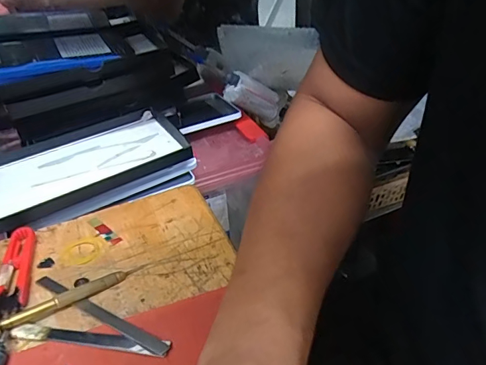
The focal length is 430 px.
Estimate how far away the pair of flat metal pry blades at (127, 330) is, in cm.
28.2
